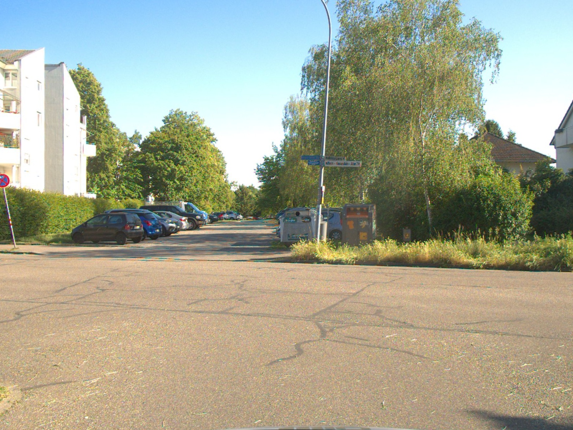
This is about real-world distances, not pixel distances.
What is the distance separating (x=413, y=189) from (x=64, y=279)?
1517 centimetres

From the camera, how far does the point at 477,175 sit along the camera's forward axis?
25.5 meters

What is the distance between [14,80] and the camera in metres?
54.2

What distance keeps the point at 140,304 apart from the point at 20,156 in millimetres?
42733

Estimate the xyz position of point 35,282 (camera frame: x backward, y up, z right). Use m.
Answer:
(-13.66, -1.50, -5.87)

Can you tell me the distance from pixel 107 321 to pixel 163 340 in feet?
5.10

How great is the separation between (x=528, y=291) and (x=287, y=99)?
194ft

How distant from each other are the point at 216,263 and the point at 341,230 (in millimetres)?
9882

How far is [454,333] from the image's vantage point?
24.2 feet

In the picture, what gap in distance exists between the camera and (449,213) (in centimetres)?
2318

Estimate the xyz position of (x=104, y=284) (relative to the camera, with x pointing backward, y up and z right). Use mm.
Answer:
(-12855, -1468, -4017)

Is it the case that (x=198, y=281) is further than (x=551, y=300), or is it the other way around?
(x=198, y=281)

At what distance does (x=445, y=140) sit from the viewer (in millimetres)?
26935

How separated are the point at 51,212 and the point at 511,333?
110 ft

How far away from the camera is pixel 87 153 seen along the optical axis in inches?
2629

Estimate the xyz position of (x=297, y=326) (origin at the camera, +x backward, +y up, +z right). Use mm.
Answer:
(-7971, -1467, 149)

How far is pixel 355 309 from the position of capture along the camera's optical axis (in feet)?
30.2

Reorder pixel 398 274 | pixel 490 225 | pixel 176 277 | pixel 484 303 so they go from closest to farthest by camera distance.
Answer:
pixel 484 303 < pixel 176 277 < pixel 398 274 < pixel 490 225

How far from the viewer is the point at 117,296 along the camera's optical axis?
10.9 meters

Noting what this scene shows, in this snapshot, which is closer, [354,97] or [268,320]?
[268,320]

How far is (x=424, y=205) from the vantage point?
959 inches

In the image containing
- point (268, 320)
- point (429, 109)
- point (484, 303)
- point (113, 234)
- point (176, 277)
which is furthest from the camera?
point (113, 234)
